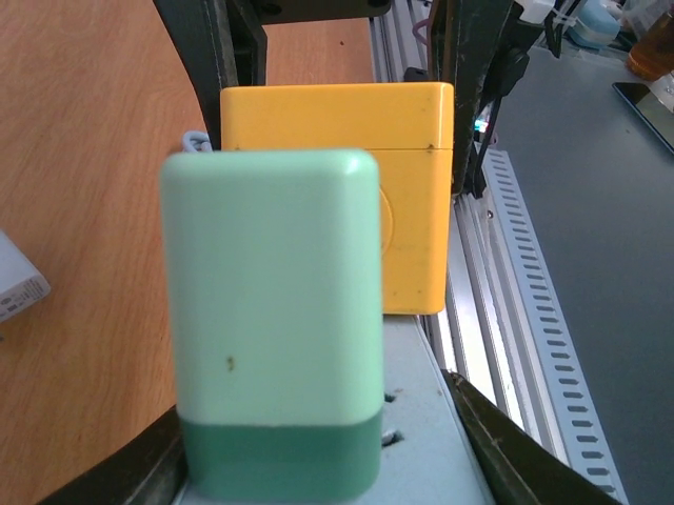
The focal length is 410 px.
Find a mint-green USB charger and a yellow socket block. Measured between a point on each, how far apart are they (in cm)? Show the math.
Mint-green USB charger: at (272, 244), depth ≈ 6.1 cm
Yellow socket block: at (401, 121), depth ≈ 9.8 cm
Difference across the image ≈ 3.9 cm
Depth difference = 9.8 - 6.1 = 3.7 cm
Distance = √(difference across the image² + depth difference²) = √(3.9² + 3.7²) = 5.4 cm
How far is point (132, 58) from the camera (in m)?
0.42
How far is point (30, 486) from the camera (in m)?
0.22
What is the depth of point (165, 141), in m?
0.37
